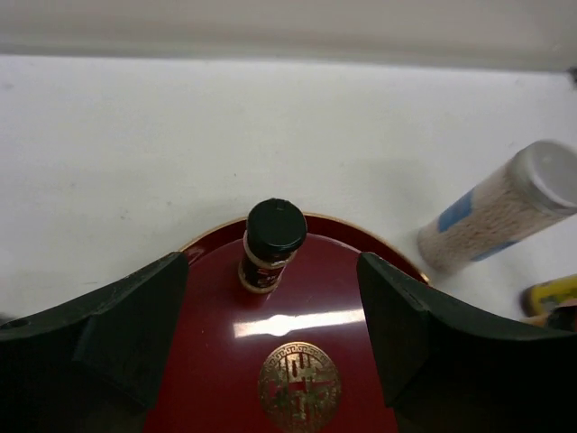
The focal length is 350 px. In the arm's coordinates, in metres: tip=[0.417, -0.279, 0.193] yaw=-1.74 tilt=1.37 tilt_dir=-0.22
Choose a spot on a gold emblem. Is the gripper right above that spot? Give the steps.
Gold emblem: at (299, 381)
Spot straight below the gripper: (234, 335)
Error right in the picture ~ 0.057 m
Error up in the picture ~ -0.035 m
Picture right, in the arm's axes = (cos(yaw), sin(yaw)) = (cos(-1.74), sin(-1.74)) = (-0.168, -0.986)
Picture up, in the arm's axes = (-sin(yaw), cos(yaw)) = (0.986, -0.168)
Move = error right * picture right + error up * picture up = 0.057 * (-0.168, -0.986) + (-0.035) * (0.986, -0.168) = (-0.044, -0.050) m
Goal = tip + move = (0.417, -0.279) + (-0.044, -0.050) = (0.373, -0.329) m
Length of the move = sqrt((-0.044)**2 + (-0.050)**2) = 0.067 m
Lined up (within 0.02 m)? 0.067 >= 0.02, so no
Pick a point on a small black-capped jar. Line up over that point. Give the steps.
Small black-capped jar: at (275, 234)
Spot straight below the gripper: (234, 335)
Error right in the picture ~ 0.014 m
Error up in the picture ~ 0.046 m
Picture right, in the arm's axes = (cos(yaw), sin(yaw)) = (cos(-1.74), sin(-1.74)) = (-0.168, -0.986)
Picture up, in the arm's axes = (-sin(yaw), cos(yaw)) = (0.986, -0.168)
Move = error right * picture right + error up * picture up = 0.014 * (-0.168, -0.986) + 0.046 * (0.986, -0.168) = (0.043, -0.022) m
Goal = tip + move = (0.417, -0.279) + (0.043, -0.022) = (0.460, -0.301) m
Length of the move = sqrt(0.043**2 + (-0.022)**2) = 0.048 m
Lined up before moving (within 0.02 m)? 0.048 >= 0.02, so no
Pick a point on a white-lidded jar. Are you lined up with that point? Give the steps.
White-lidded jar: at (529, 194)
Spot straight below the gripper: (234, 335)
Error right in the picture ~ 0.194 m
Error up in the picture ~ 0.079 m
Picture right, in the arm's axes = (cos(yaw), sin(yaw)) = (cos(-1.74), sin(-1.74)) = (-0.168, -0.986)
Picture up, in the arm's axes = (-sin(yaw), cos(yaw)) = (0.986, -0.168)
Move = error right * picture right + error up * picture up = 0.194 * (-0.168, -0.986) + 0.079 * (0.986, -0.168) = (0.045, -0.205) m
Goal = tip + move = (0.417, -0.279) + (0.045, -0.205) = (0.462, -0.484) m
Length of the move = sqrt(0.045**2 + (-0.205)**2) = 0.210 m
Lined up (within 0.02 m)? 0.210 >= 0.02, so no
